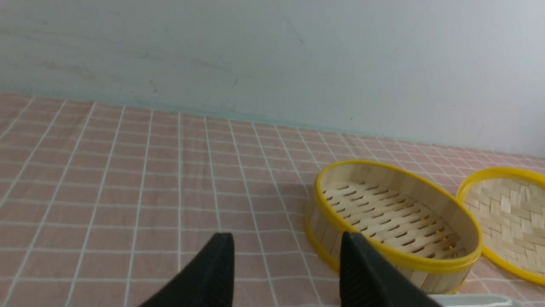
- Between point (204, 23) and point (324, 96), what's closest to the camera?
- point (204, 23)
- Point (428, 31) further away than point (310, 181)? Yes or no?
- yes
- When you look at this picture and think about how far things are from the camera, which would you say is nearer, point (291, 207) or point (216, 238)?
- point (216, 238)
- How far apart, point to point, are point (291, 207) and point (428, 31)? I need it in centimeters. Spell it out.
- forty-nine centimetres
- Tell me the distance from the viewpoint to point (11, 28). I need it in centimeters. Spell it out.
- sixty-three centimetres
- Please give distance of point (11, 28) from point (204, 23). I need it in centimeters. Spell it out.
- thirty-one centimetres
